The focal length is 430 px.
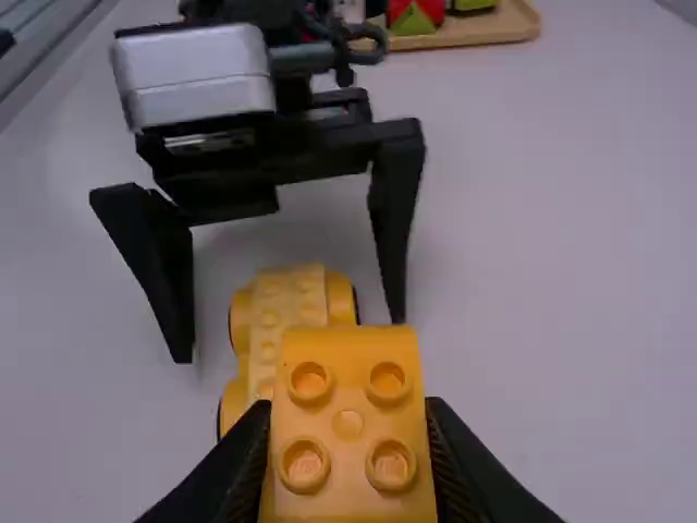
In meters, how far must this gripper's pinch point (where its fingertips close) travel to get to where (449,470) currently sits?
0.029

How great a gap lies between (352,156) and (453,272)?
92mm

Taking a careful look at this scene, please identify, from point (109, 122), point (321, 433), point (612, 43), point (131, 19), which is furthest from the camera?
point (131, 19)

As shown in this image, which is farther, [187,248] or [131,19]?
[131,19]

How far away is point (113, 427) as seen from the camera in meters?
0.191

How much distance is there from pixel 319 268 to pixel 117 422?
116mm

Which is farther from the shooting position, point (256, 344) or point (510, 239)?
point (510, 239)

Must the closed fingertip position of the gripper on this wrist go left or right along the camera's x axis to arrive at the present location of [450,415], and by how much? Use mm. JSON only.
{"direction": "right", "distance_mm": 18}

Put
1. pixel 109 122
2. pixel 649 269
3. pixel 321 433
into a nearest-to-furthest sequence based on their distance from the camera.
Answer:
pixel 321 433 < pixel 649 269 < pixel 109 122

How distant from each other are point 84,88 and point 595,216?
46.6 cm

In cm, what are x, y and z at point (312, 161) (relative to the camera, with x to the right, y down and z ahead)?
(-1.6, -4.5, 18.5)

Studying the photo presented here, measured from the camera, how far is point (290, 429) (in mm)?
87

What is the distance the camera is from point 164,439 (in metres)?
0.186

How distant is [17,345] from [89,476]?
0.092 metres

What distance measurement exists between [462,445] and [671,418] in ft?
0.538

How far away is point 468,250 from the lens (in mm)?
249

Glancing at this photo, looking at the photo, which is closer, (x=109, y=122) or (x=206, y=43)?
(x=206, y=43)

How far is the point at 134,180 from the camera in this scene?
0.313 m

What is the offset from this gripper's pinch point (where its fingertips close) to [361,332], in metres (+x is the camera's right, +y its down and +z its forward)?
(0.002, -0.019, 0.007)

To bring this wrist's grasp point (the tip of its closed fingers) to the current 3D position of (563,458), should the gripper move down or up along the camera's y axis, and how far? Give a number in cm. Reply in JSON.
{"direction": "down", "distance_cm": 4.3}

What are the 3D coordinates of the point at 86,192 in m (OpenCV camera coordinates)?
(-0.191, -0.054, 0.307)

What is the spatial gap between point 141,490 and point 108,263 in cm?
14.2

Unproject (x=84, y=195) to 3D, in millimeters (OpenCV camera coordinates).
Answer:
(-191, -51, 305)

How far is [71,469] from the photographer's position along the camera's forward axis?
0.589 ft

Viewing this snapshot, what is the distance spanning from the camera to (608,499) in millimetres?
160

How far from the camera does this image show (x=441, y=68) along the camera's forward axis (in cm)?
40.4

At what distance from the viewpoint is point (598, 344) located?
0.203 meters
